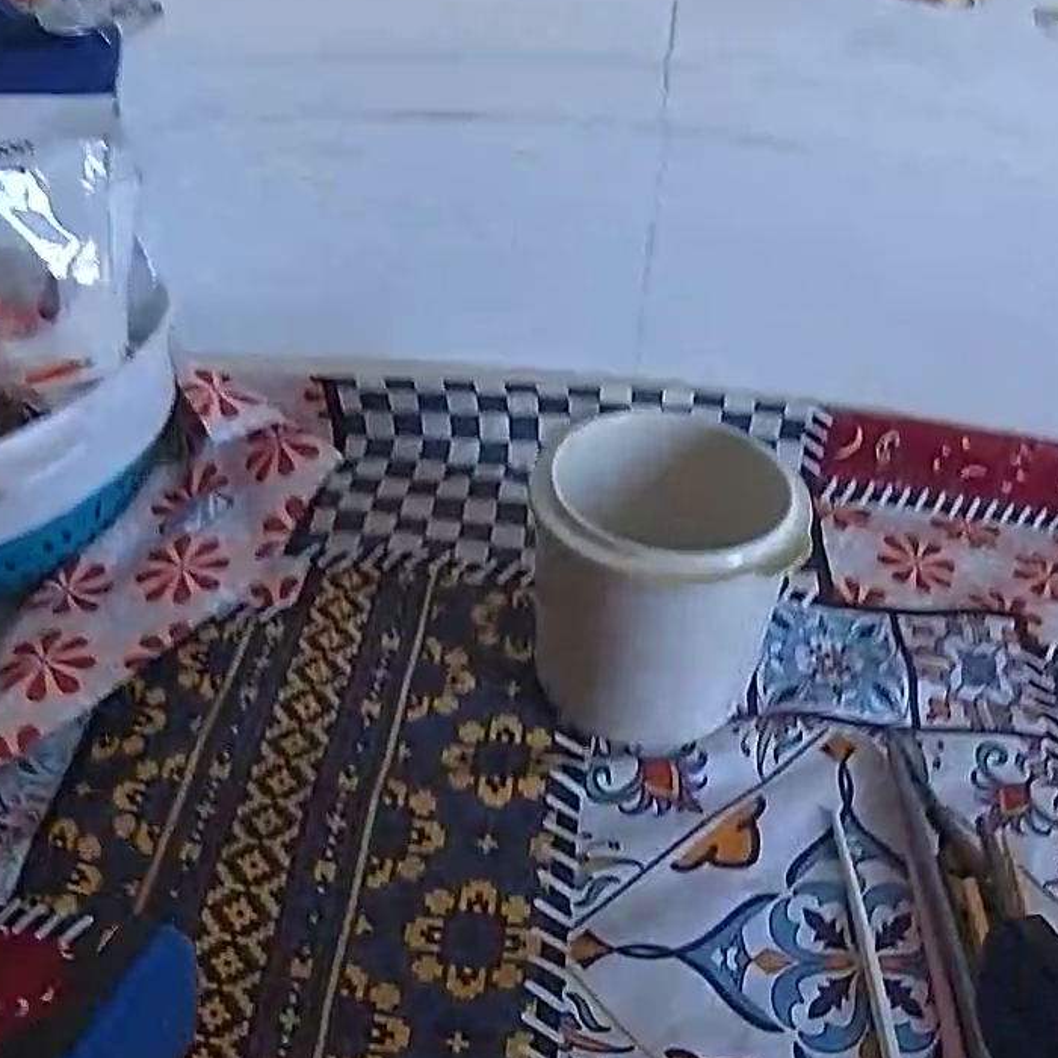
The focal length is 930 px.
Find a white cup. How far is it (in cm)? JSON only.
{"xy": [668, 581], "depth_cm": 27.4}
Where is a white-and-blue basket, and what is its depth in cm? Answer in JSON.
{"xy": [11, 460], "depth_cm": 28.5}
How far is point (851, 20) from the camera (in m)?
0.307
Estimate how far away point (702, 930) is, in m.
0.287
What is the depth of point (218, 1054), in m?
0.246
